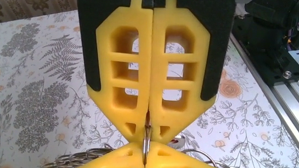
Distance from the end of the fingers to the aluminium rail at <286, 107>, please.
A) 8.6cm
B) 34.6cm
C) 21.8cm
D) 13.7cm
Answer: B) 34.6cm
